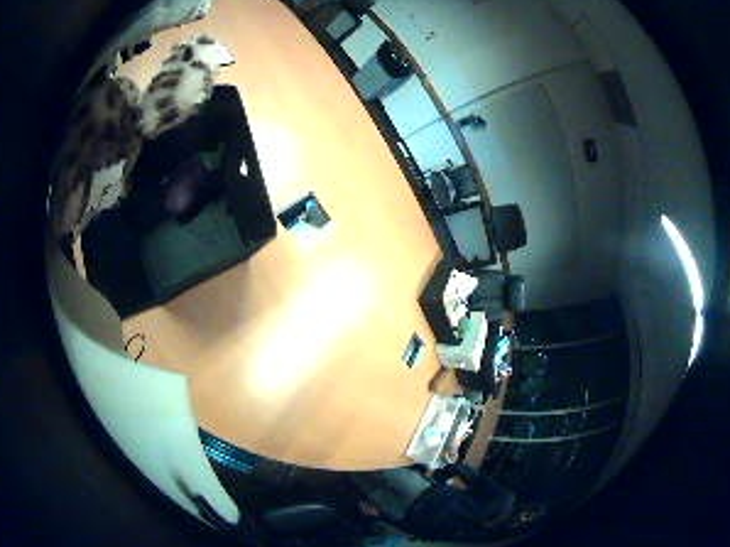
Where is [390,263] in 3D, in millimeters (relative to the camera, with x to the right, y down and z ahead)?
(116, -42, 819)

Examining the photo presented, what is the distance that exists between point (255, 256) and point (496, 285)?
2.038 metres

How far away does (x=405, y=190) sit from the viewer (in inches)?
38.30

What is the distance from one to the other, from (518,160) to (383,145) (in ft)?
6.086

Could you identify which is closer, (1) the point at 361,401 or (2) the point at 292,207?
(2) the point at 292,207

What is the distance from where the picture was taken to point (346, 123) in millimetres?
689

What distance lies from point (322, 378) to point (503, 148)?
8.549 ft

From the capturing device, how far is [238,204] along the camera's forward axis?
0.318 m

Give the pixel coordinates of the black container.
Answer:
(189, 226)

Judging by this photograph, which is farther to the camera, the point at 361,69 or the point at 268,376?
the point at 361,69

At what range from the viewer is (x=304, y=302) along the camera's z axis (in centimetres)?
54.5

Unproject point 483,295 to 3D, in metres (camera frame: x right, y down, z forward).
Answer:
(1.278, 0.287, 1.764)

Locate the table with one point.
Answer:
(329, 293)

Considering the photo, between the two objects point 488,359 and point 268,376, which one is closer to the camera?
point 268,376

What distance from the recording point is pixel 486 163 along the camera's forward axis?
1.664 m

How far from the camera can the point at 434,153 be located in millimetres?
1994

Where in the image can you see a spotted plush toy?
[148,96]

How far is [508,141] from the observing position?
1319 millimetres

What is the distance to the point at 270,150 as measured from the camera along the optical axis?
0.464 meters

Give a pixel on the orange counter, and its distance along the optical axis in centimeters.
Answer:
(317,315), 56.9 centimeters

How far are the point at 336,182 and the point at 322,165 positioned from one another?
88 mm
